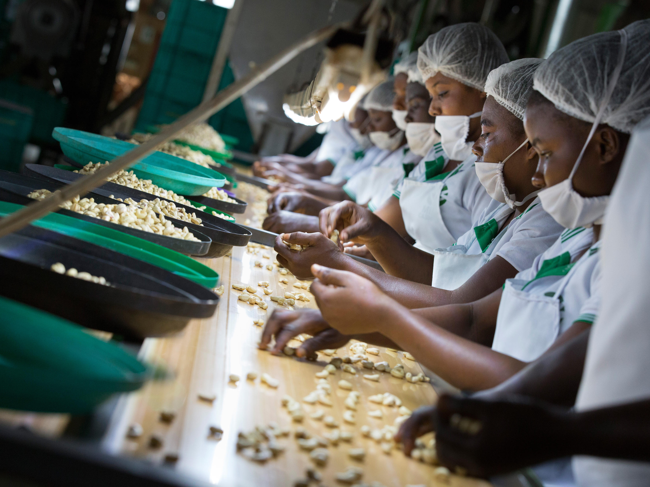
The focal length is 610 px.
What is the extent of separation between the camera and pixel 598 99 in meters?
1.32

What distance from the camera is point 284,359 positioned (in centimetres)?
127

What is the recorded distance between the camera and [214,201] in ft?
7.09

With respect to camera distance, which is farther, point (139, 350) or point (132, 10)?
point (132, 10)

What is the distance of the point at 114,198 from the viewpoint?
63.4 inches

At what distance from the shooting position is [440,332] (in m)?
1.24

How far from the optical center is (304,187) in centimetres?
424

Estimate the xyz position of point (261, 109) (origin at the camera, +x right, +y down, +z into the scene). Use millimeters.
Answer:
(-630, -1323, 5997)

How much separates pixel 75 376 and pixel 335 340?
27.3 inches

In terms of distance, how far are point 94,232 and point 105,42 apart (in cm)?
572

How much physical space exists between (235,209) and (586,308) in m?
1.34

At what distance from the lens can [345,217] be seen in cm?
230

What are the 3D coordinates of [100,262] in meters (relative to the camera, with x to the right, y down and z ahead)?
(-0.42, 0.04, 1.15)

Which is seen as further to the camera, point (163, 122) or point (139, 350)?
point (163, 122)

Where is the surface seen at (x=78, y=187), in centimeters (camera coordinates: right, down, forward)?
(-37, -8, 92)

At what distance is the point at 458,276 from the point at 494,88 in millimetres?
623

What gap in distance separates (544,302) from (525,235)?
0.49 m

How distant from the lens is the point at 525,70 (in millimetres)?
1848

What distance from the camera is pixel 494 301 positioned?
1.56m

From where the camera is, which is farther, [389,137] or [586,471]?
[389,137]

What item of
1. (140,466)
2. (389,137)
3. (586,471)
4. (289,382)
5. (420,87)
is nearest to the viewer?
(140,466)

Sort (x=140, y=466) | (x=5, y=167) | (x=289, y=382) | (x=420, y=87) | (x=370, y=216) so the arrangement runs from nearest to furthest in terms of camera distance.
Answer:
(x=140, y=466), (x=289, y=382), (x=370, y=216), (x=420, y=87), (x=5, y=167)

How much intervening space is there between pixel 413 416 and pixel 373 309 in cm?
25
